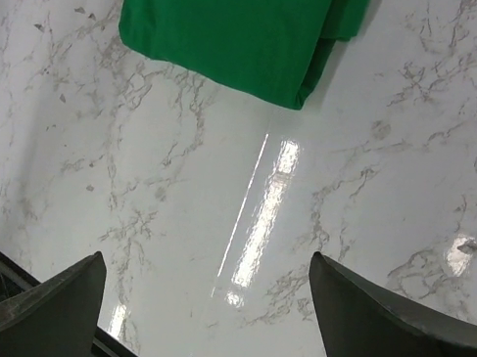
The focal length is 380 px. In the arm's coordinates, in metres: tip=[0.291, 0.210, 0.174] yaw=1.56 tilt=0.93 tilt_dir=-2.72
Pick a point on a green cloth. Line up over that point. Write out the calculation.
Green cloth: pixel (257, 33)
Going straight down, the gripper lands at: (313, 228)
Error right in the image ≈ -0.031 m
Error up in the image ≈ 0.140 m
Image right, in the arm's axes = (cos(yaw), sin(yaw)) = (cos(1.56), sin(1.56)) = (0.011, 1.000)
Image up, in the arm's axes = (-sin(yaw), cos(yaw)) = (-1.000, 0.011)
Move = error right · image right + error up · image up = -0.031 · (0.011, 1.000) + 0.140 · (-1.000, 0.011) = (-0.140, -0.029) m
Goal = tip + move = (0.291, 0.210) + (-0.140, -0.029) = (0.151, 0.181) m
Distance to move = √((-0.140)² + (-0.029)²) = 0.143 m
Lined up to begin with (within 0.02 m)? 0.143 ≥ 0.02, so no
